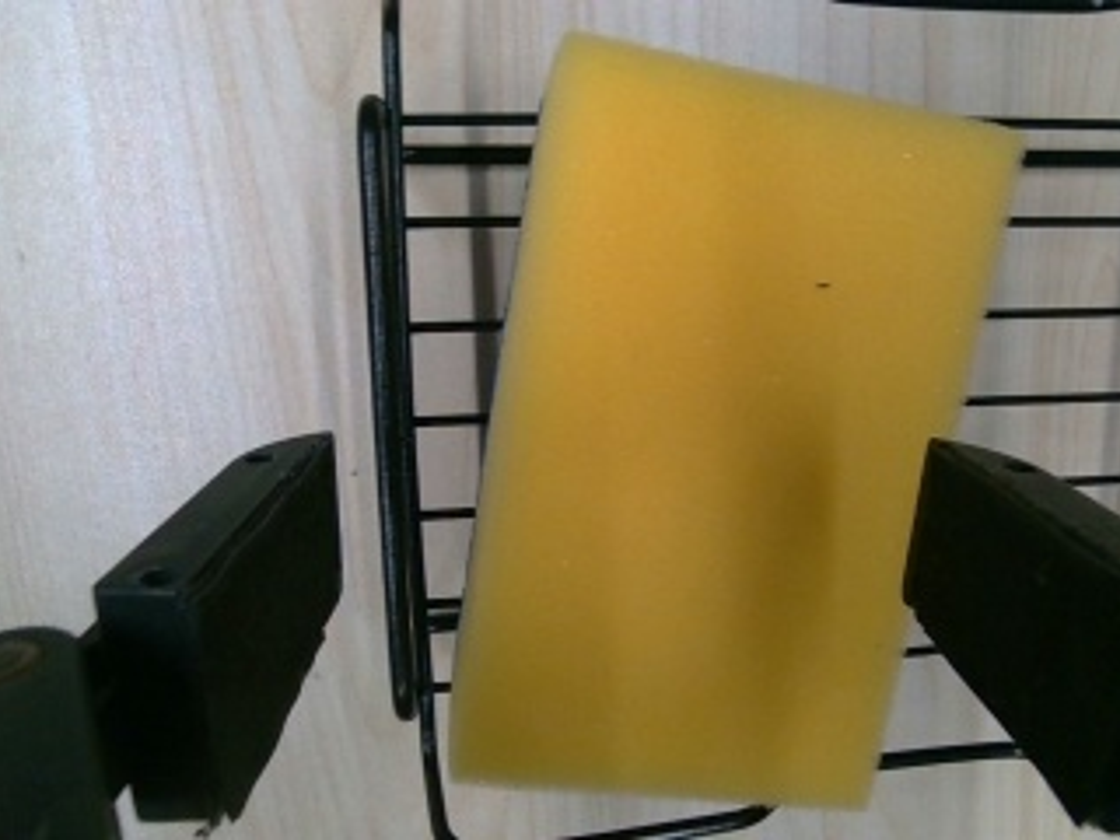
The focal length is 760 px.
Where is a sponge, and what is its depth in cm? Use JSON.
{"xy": [729, 418], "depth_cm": 11.0}
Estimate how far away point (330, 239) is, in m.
0.17
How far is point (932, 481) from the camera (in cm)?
9.3
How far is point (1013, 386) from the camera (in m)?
0.19
